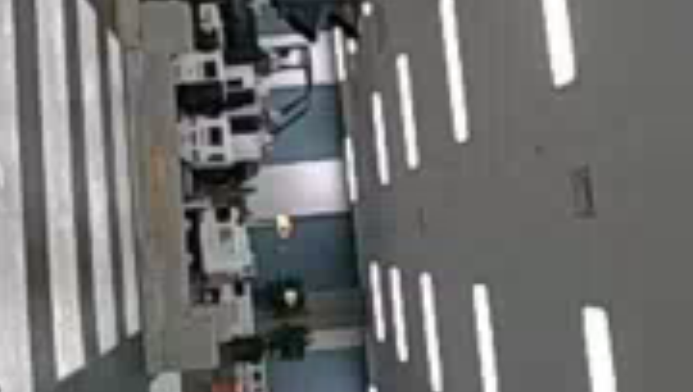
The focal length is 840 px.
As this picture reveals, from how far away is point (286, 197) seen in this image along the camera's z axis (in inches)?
544.23

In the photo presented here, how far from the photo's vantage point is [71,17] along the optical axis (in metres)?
4.815

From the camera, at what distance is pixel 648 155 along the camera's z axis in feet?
11.935

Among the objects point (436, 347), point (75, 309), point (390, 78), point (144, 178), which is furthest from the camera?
point (390, 78)

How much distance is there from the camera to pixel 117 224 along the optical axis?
5833mm

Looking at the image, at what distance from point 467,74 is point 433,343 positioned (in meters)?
3.242

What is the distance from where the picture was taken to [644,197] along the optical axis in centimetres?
371.0

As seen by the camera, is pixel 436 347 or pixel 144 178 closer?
pixel 144 178

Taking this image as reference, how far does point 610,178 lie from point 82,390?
293.6 centimetres

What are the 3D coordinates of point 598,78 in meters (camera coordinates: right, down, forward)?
(1.209, -0.572, 4.074)

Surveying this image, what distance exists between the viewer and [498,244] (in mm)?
6106

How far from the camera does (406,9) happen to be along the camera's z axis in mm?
8426

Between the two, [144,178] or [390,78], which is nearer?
[144,178]

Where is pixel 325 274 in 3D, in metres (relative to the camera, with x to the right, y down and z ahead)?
(-0.376, 1.291, 14.008)

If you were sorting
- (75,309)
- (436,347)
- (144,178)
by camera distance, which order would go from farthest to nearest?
1. (436,347)
2. (144,178)
3. (75,309)

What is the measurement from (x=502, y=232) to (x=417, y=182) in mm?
2965

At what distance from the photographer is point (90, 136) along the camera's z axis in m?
5.076

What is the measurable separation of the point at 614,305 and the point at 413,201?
16.724 feet

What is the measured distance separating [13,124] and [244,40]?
6.906 metres

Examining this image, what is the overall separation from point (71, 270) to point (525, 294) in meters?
2.888

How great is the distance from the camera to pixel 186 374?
9.077 metres

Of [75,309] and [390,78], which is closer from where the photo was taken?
[75,309]

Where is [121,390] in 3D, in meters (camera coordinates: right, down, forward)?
(-1.492, 1.278, 5.528)
